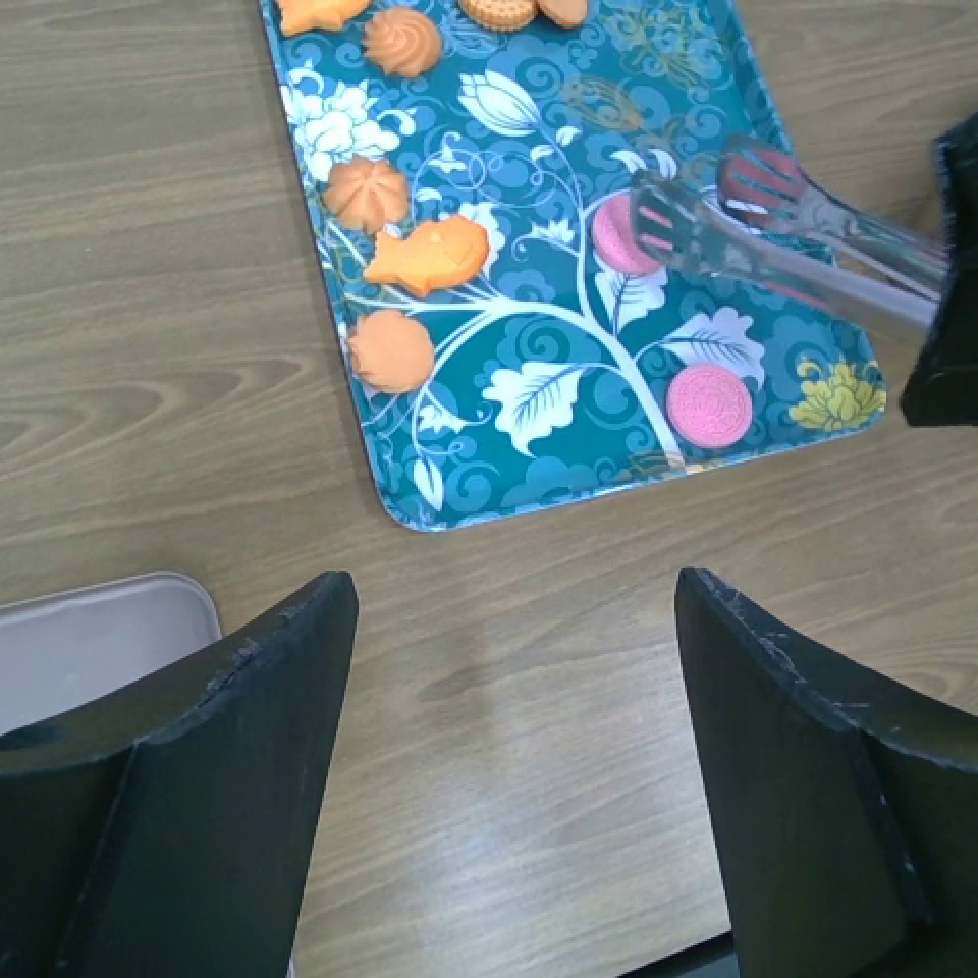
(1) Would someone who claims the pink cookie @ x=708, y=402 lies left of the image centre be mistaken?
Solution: yes
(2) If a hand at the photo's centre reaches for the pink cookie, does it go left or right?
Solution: right
